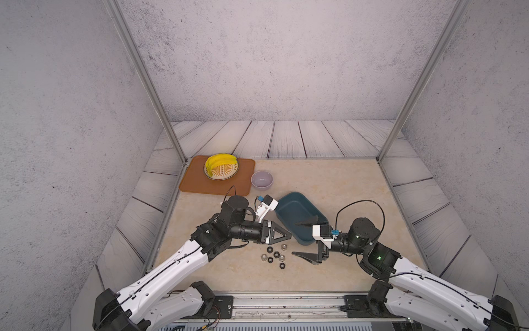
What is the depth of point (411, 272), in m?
0.507
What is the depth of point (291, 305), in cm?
76.1
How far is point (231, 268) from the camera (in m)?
0.840
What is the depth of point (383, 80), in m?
0.921
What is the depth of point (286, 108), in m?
1.025
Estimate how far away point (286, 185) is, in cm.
111.2
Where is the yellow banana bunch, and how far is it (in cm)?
(214, 160), 115.1 cm
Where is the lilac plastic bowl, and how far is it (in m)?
(261, 180), 1.093 m
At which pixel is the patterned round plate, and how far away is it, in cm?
(224, 172), 115.9 cm
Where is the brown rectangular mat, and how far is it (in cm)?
(194, 178), 113.8 cm
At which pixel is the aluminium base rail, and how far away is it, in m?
(323, 305), 0.761 m
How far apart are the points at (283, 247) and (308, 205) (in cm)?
22.4
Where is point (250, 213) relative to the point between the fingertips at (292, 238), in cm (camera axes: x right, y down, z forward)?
-11.9, -9.1, -7.8
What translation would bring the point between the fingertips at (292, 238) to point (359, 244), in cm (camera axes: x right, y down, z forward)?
16.8, -0.7, -7.8
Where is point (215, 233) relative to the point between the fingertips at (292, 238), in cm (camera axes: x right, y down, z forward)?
-21.1, -4.0, -8.7
